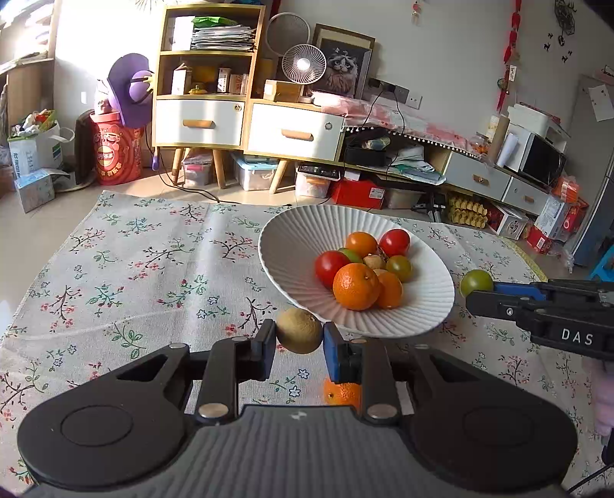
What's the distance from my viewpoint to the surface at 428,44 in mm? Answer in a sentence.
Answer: I'd estimate 1003 mm.
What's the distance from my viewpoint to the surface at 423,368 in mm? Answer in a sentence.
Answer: I'd estimate 77 mm.
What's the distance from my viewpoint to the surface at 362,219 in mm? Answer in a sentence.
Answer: I'd estimate 355 mm.
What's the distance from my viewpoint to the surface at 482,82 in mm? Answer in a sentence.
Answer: I'd estimate 1101 mm.
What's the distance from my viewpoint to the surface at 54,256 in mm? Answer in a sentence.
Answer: I'd estimate 243 mm.
